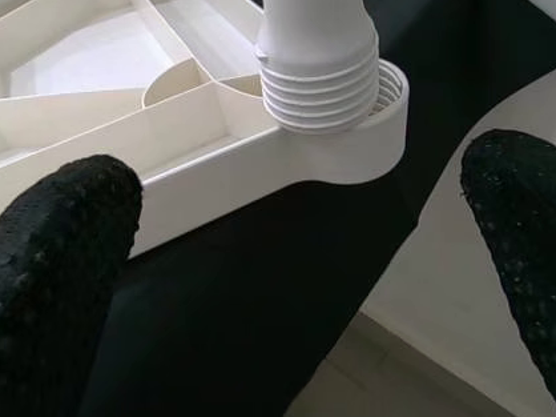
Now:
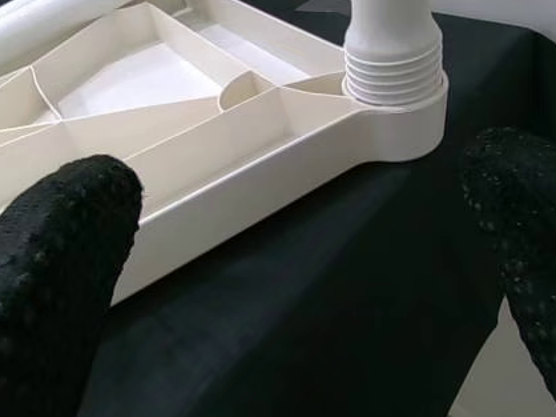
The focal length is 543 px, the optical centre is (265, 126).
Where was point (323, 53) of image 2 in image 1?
hidden
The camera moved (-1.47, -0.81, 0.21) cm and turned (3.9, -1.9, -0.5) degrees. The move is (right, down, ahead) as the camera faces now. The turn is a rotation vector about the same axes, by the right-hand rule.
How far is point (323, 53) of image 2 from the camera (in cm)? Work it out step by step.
In image 1: hidden, so can't triangulate
Depth ≈ 35.3 cm
